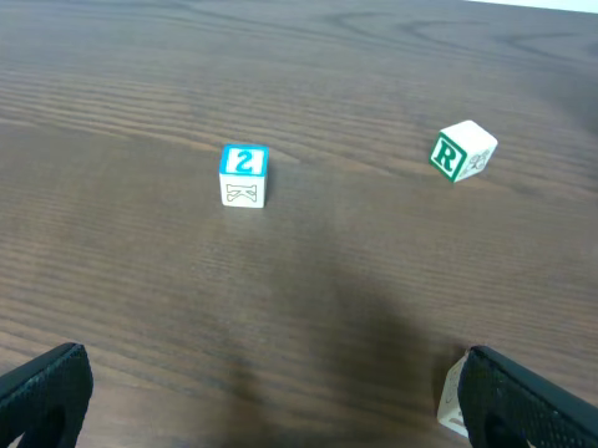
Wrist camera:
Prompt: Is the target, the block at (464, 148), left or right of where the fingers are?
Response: right

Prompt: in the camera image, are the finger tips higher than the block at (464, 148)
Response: no

